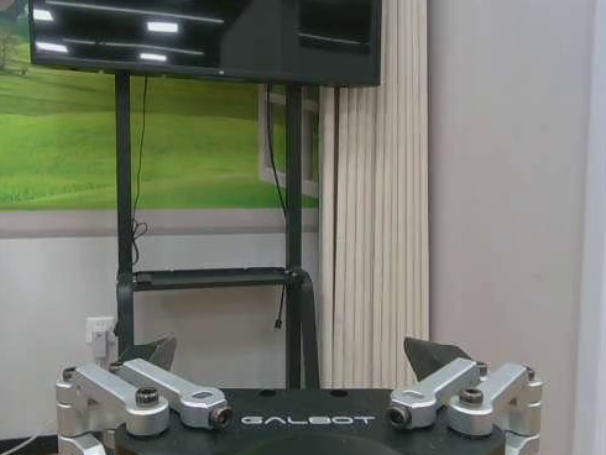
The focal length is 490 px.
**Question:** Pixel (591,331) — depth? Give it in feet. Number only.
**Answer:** 3.6

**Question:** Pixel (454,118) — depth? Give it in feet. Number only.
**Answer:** 5.1

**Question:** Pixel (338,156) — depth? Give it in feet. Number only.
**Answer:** 5.1

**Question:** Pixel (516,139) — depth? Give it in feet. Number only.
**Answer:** 4.3

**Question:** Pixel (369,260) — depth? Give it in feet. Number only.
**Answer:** 5.2

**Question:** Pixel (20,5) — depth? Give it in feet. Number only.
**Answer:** 4.5

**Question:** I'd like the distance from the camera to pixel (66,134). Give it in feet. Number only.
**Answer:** 4.7

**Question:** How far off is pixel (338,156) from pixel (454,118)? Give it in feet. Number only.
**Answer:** 1.2

